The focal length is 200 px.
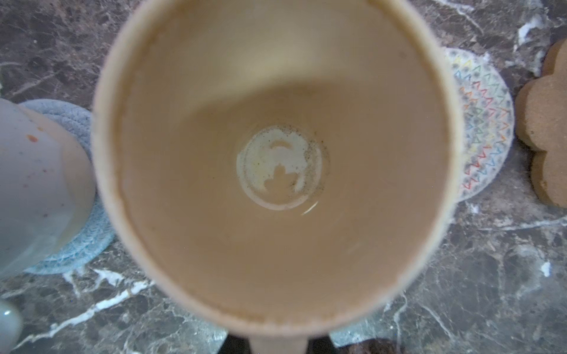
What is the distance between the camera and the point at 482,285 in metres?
0.153

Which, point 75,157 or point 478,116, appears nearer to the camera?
point 75,157

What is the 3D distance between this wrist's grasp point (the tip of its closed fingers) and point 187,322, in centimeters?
9.4

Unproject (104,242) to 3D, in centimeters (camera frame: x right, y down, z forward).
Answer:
(-11.5, 4.1, 13.3)

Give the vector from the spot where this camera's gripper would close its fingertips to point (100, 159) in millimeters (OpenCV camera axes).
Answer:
(-38, -54, -50)

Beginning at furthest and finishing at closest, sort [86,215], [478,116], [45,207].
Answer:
[478,116], [86,215], [45,207]

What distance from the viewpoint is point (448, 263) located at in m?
0.152

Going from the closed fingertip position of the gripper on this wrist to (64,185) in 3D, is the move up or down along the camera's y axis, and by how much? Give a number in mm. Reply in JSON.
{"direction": "up", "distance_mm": 47}

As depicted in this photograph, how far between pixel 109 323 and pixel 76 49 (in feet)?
0.593

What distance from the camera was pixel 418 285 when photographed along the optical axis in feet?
0.495

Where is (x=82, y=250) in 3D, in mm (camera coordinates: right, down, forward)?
(-130, 47, 133)

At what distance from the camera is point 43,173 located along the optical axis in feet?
0.308

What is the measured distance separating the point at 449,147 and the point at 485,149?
150 millimetres

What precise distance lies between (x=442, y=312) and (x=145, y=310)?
22.2 centimetres

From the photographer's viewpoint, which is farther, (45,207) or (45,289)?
(45,289)

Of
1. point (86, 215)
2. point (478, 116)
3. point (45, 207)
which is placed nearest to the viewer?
point (45, 207)

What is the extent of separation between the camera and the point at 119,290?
141 millimetres

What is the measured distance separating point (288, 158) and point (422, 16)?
142 mm

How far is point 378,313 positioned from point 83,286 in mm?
215

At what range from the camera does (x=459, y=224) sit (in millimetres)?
151

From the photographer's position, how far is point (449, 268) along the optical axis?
0.152 meters

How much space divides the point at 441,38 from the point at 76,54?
0.856 ft

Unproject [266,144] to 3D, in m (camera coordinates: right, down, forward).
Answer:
(-0.006, -0.019, 0.128)

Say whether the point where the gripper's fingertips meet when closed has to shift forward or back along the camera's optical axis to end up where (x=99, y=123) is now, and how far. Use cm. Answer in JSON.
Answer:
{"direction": "back", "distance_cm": 5.0}

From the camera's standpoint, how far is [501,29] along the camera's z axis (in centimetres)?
14.9

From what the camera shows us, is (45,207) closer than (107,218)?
Yes

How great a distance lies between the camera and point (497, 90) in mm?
142
